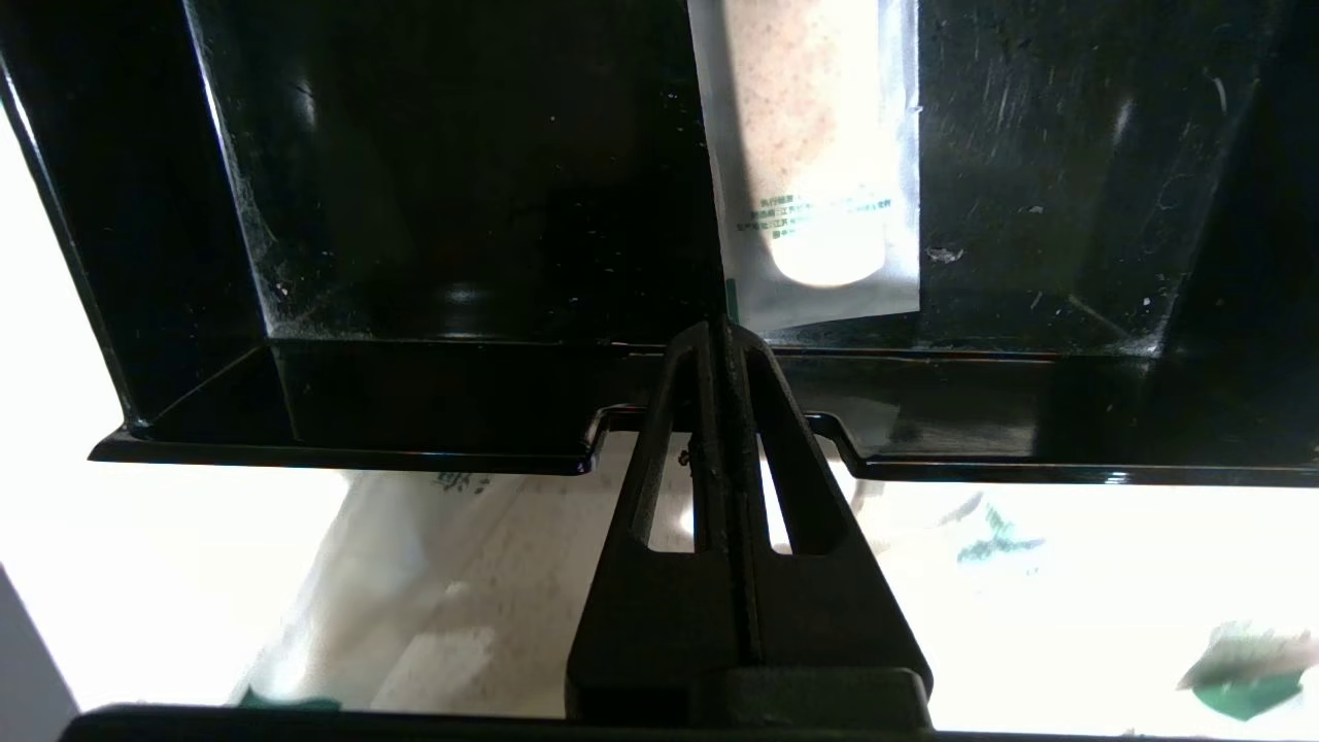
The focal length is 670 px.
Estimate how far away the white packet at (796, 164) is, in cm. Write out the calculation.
Real size ~ 3.9 cm
Edge pixels: (712, 166), (918, 162)
Size in pixels = sqrt((918 - 712)**2 + (166 - 162)**2) = 206 px
Distance = focal length * real size / size in pixels = 670 * 3.9 / 206 = 12.7 cm
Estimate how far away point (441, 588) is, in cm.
18.9
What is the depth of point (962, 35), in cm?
11.7
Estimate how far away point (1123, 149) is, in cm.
12.3
